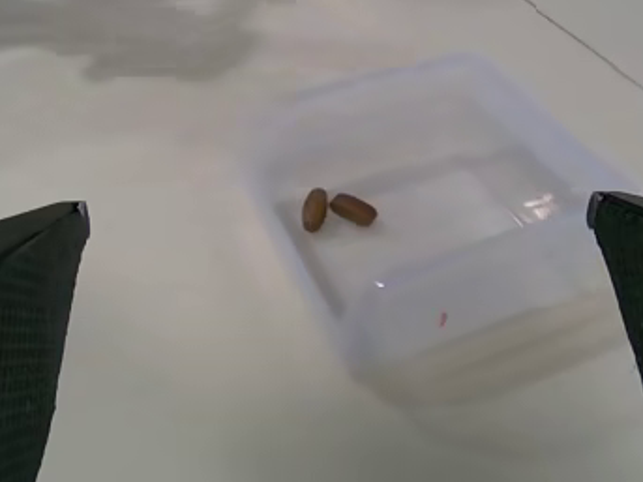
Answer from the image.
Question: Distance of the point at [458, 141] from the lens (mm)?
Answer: It's roughly 322 millimetres from the lens.

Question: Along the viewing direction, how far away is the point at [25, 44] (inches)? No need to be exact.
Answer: Close to 16 inches.

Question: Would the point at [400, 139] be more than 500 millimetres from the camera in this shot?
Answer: nope

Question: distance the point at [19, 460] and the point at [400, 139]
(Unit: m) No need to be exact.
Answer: Looks like 0.26 metres.

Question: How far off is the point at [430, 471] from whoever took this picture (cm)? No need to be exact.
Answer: About 22 centimetres.

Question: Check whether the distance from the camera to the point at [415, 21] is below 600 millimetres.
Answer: yep

